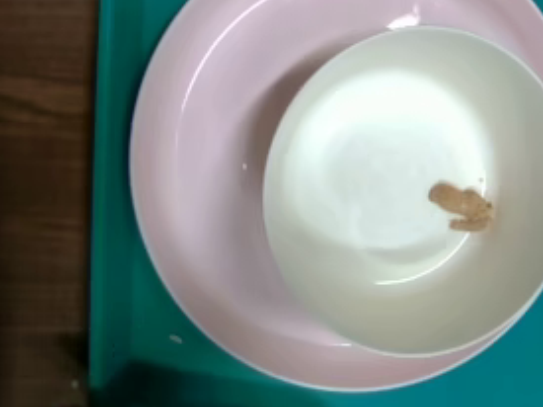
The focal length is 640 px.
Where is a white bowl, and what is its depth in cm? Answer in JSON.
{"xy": [421, 113], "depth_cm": 26.9}
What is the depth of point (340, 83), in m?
0.255
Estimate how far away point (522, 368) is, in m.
0.312
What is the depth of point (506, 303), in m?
0.257
